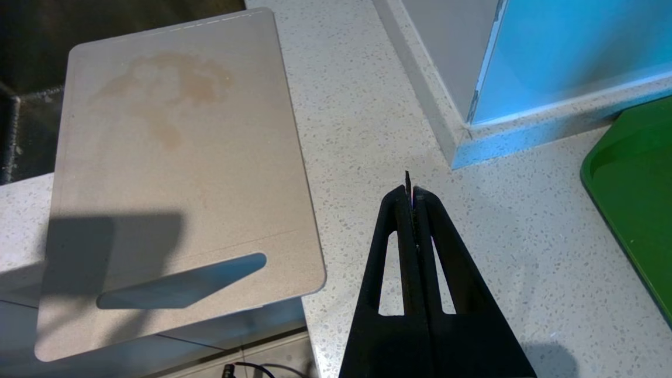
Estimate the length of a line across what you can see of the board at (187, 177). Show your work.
Real span ≈ 25.8 cm
Opposite edges: (51, 205), (301, 154)
Span in pixels = √((301 − 51)² + (205 − 154)²) = 255 px
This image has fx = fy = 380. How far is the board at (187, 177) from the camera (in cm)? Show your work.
Depth = focal length × real span / span in pixels = 380 × 25.8 / 255 = 38.4 cm
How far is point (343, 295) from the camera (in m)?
0.332
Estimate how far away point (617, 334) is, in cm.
31.1
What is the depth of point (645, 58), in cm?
32.6
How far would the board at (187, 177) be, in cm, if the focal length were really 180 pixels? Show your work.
Depth = focal length × real span / span in pixels = 180 × 25.8 / 255 = 18.2 cm
